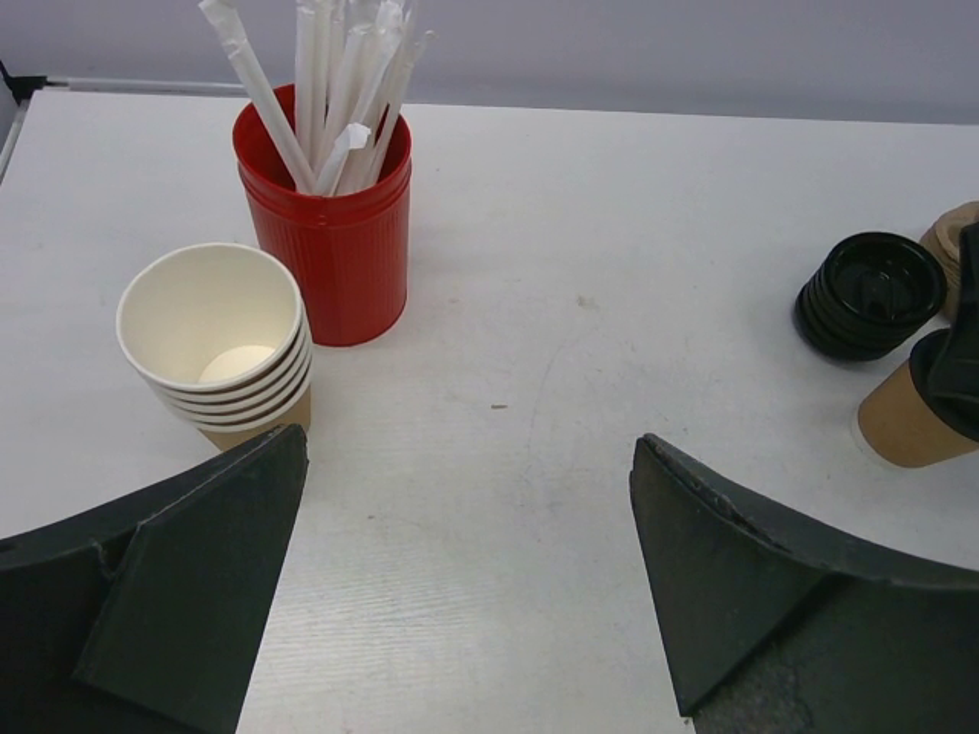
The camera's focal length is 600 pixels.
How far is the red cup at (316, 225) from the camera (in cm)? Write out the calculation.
True size ≈ 9.6 cm
Opposite edges: (254, 223), (407, 229)
Size in pixels = sqrt((407 - 254)^2 + (229 - 223)^2) = 153 px
Depth = focal length * true size / size in pixels = 600 * 9.6 / 153 = 37.6 cm
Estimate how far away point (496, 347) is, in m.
0.481
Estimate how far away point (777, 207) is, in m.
0.612
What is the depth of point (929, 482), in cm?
47.1
